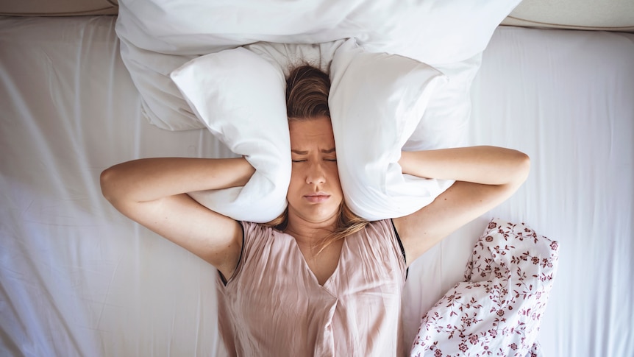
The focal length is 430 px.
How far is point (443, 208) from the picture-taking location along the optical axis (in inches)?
48.9

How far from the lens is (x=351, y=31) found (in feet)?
3.96

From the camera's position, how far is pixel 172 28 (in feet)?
3.75

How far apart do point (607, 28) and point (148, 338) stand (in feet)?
6.16

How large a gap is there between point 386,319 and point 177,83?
811 millimetres

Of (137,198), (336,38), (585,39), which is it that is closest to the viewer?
(137,198)

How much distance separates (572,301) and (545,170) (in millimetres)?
439

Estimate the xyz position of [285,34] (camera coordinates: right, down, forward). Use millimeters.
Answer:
(-89, -401, 1200)

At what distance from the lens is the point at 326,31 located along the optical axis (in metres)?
1.21

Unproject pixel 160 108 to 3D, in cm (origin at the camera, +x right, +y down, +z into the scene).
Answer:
(-47, -21, 130)

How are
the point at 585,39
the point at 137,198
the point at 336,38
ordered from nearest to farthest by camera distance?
the point at 137,198 < the point at 336,38 < the point at 585,39

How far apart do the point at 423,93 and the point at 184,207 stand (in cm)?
67

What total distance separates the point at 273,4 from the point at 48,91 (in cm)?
81

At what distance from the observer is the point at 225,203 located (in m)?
1.12

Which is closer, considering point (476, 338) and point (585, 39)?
point (476, 338)

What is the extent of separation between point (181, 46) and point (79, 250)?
0.72m

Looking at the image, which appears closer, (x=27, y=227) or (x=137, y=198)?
(x=137, y=198)

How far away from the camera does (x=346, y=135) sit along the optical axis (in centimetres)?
105

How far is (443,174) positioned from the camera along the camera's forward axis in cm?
114

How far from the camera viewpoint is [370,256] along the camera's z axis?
1220 mm

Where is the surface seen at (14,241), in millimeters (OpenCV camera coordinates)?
(-958, 200, 1364)

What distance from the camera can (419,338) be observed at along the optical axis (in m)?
1.29

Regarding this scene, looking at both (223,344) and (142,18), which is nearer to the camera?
(142,18)
